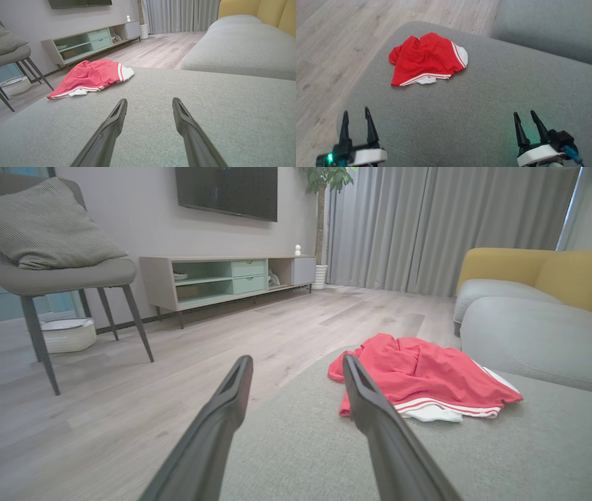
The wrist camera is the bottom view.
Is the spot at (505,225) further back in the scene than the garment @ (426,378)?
Yes.
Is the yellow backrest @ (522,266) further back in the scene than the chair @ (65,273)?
Yes.
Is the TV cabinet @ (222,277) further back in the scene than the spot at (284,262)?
No.
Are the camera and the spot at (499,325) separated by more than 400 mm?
Yes.
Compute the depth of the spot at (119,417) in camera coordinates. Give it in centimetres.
I'd estimate 82.4 cm.
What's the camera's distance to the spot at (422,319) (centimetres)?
That's 206.2 cm.
